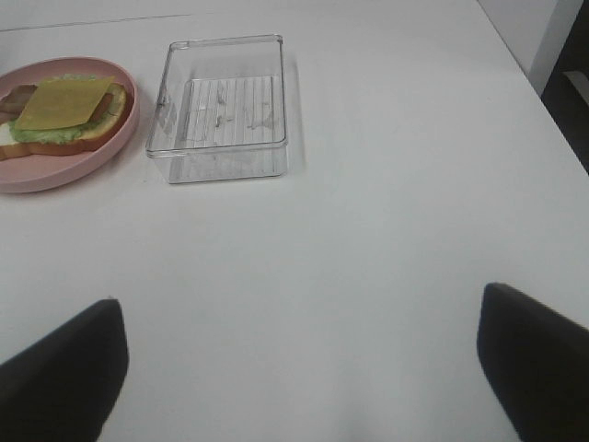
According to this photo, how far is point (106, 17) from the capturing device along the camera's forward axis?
2.263 feet

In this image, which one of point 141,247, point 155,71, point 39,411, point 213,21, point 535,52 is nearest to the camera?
point 39,411

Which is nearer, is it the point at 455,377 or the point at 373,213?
the point at 455,377

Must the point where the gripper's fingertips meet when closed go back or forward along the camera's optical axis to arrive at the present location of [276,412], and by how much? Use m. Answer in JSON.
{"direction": "forward", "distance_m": 0.205}

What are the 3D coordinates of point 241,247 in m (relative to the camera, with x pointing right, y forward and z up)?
(-0.048, 0.415, -0.038)

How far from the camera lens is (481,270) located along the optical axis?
1.266 feet

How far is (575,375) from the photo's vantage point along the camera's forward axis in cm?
8.4

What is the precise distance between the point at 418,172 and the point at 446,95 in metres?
0.128

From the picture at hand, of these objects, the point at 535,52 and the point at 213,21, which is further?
the point at 213,21

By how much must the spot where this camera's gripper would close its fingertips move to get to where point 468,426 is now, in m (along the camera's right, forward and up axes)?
(0.117, 0.191, -0.118)

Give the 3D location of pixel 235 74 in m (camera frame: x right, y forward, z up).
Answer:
(-0.075, 0.579, 0.164)

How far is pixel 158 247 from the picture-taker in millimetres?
420

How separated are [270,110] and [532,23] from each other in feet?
1.012

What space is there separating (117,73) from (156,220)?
21.8 cm

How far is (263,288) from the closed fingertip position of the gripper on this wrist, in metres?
0.270

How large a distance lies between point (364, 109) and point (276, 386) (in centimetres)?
31.9

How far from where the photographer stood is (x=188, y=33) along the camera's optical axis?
648mm

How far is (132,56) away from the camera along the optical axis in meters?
0.619

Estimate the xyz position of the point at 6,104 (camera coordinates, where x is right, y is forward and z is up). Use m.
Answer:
(-0.321, 0.519, 0.112)

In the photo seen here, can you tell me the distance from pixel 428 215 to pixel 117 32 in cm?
50.9

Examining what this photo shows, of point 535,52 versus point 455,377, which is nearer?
point 455,377

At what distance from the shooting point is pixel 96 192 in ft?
1.528

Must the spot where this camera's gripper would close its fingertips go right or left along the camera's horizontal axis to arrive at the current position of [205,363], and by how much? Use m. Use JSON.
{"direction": "left", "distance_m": 0.067}

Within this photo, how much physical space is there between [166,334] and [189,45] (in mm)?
345

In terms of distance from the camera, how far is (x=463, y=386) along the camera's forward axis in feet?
1.079

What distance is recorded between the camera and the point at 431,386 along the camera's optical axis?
330 millimetres

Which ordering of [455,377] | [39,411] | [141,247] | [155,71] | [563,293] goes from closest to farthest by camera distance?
[39,411] < [455,377] < [563,293] < [141,247] < [155,71]
